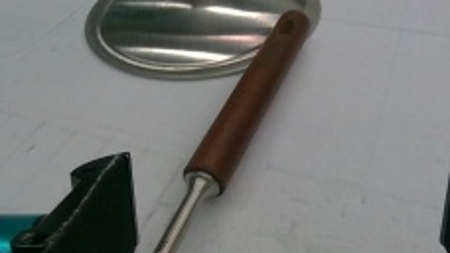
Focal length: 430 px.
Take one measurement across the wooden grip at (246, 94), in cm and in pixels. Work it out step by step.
True size ≈ 1.6 cm
Opposite edges: (235, 88), (267, 107)
Size in pixels = √((267 − 235)² + (107 − 88)²) = 37 px
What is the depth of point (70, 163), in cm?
19.1
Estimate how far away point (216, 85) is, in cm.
22.3
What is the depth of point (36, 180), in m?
0.18
